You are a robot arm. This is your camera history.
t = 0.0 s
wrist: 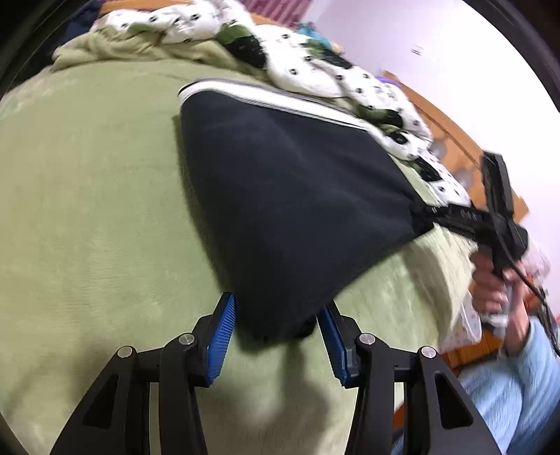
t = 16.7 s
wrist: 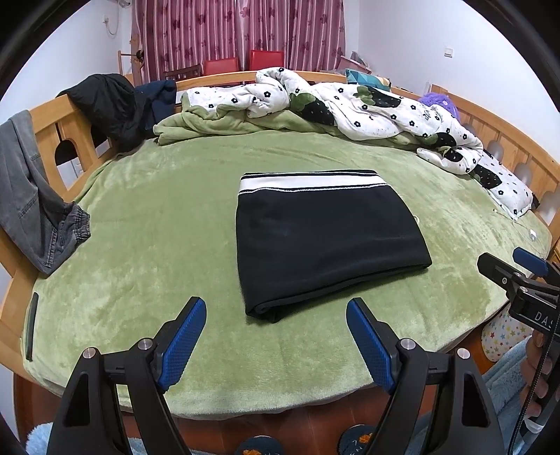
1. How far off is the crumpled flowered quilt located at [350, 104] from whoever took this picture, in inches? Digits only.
28.5
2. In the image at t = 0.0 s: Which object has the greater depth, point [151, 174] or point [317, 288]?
point [151, 174]
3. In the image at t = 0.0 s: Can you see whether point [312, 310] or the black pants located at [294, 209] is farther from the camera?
black pants located at [294, 209]
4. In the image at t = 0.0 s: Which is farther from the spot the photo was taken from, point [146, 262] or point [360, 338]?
point [146, 262]
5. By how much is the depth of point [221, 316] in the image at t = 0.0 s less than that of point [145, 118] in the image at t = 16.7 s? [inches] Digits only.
26.0
